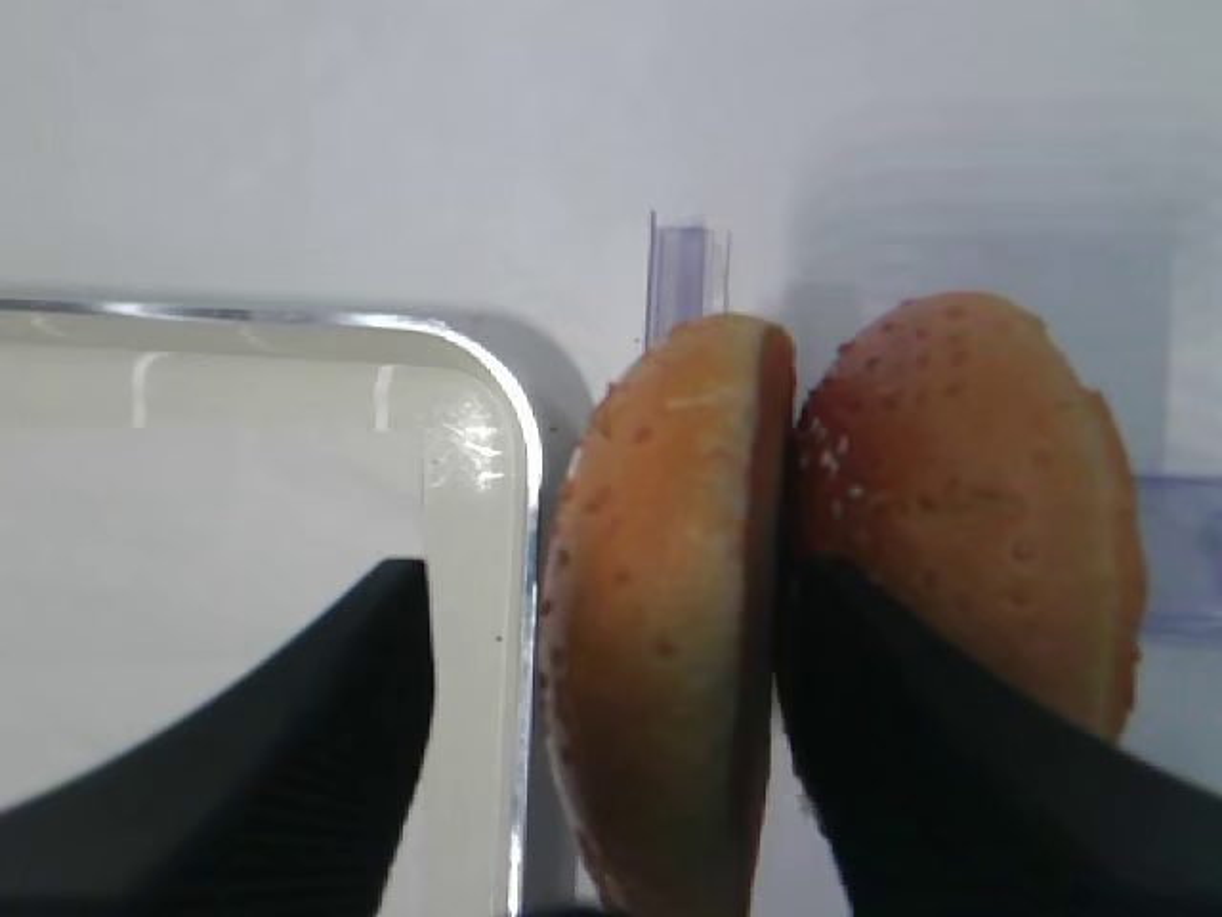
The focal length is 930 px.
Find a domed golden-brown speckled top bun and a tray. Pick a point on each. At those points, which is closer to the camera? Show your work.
Domed golden-brown speckled top bun: pixel (655, 673), depth ≈ 9.7 cm
Tray: pixel (214, 467), depth ≈ 22.1 cm
Comparison: 9.7 < 22.1
Closer: domed golden-brown speckled top bun
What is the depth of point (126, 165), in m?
0.22
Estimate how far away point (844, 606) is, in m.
0.10
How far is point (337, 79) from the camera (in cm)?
21.1
